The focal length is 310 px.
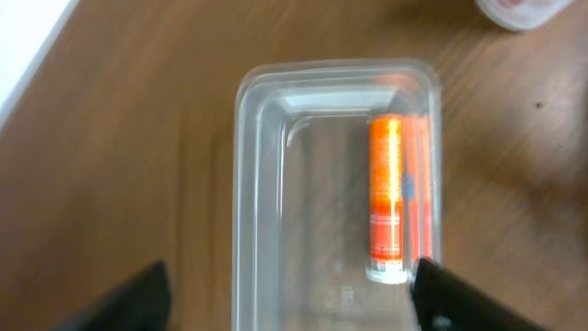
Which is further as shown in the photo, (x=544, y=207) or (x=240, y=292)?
(x=240, y=292)

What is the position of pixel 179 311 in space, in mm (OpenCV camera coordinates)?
(-125, 160, 339)

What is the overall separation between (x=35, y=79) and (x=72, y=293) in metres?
0.274

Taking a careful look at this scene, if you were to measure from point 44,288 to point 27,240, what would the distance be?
0.065m

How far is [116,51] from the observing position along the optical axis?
37.4 centimetres

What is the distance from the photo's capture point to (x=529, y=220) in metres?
0.266

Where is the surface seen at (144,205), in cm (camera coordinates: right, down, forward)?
(-17.1, 4.6, 35.6)

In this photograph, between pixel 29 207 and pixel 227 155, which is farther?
pixel 29 207

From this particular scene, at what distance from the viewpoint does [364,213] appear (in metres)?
0.298

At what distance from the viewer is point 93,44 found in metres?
0.382

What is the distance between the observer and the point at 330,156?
30.8cm

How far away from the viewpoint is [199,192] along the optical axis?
0.340 metres

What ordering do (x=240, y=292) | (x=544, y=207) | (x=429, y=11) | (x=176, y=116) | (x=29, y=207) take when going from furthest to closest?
(x=29, y=207) > (x=176, y=116) > (x=240, y=292) > (x=429, y=11) > (x=544, y=207)

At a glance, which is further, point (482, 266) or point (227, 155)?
point (227, 155)

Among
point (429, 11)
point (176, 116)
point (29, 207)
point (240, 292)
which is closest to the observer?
point (429, 11)

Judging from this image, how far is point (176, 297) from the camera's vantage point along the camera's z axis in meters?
0.341

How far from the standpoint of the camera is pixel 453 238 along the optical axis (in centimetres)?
27.9

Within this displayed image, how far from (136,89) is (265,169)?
18.6cm

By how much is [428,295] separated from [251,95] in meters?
0.282

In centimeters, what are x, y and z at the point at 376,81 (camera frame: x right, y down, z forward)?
(8.0, -8.2, 30.1)

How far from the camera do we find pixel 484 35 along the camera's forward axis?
11.04 inches

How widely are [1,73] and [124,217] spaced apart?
0.730 ft

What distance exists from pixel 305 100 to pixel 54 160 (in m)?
0.327
